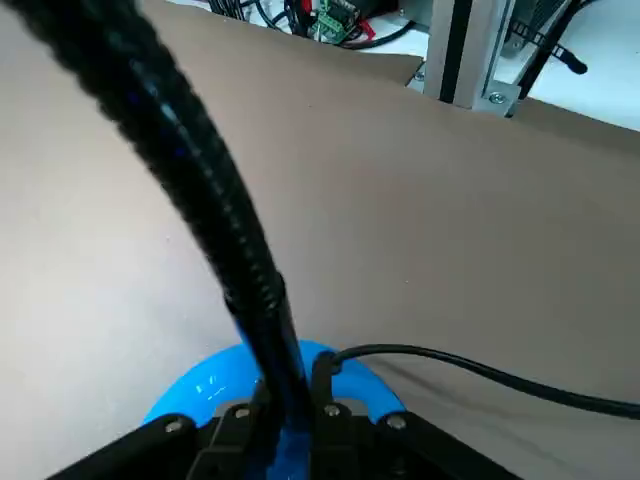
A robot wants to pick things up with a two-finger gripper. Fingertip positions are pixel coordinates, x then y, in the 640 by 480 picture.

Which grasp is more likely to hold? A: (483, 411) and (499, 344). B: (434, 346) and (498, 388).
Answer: A

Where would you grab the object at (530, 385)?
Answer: [[485, 437], [517, 328]]

